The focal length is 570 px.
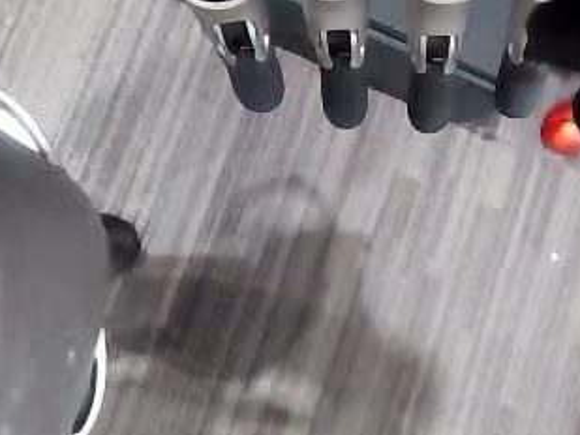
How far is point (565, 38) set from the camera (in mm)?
63

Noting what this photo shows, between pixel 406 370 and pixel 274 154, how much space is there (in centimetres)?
27.6

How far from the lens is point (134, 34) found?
0.621m

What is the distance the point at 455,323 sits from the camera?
623 mm

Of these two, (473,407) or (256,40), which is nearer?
(256,40)

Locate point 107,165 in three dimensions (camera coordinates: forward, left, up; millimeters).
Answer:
(610, 170, 49)

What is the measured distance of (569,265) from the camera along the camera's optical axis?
24.93 inches

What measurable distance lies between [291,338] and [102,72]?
1.057 ft

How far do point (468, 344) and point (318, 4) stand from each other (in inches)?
21.87

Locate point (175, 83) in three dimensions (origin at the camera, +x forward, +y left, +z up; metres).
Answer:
(0.622, 0.109, 0.134)

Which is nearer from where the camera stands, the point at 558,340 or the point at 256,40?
the point at 256,40

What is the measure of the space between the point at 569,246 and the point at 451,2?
59.0 cm

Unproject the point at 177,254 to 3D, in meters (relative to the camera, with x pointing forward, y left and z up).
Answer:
(0.611, 0.109, -0.038)

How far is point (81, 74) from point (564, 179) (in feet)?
1.735

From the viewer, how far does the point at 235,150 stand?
0.623 m

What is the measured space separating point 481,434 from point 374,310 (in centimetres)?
19.1

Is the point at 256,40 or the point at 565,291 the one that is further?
the point at 565,291

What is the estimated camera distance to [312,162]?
2.063ft

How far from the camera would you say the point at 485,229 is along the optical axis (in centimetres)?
63.3

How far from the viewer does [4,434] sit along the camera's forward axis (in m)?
0.157

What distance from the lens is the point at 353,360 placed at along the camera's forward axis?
24.18 inches
